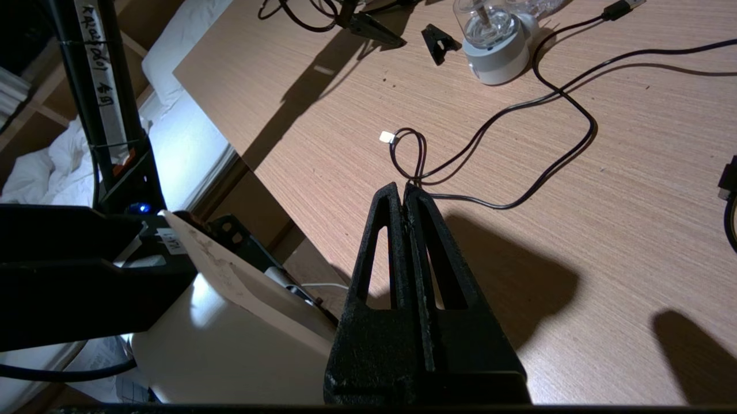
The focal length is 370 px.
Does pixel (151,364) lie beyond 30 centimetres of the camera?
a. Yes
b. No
b.
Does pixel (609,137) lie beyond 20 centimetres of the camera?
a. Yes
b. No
a.
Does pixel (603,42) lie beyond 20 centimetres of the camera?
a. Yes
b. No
a.
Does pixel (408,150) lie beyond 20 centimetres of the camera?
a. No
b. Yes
b.
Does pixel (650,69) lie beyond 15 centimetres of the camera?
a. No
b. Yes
b.
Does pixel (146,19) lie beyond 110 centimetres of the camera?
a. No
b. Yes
b.
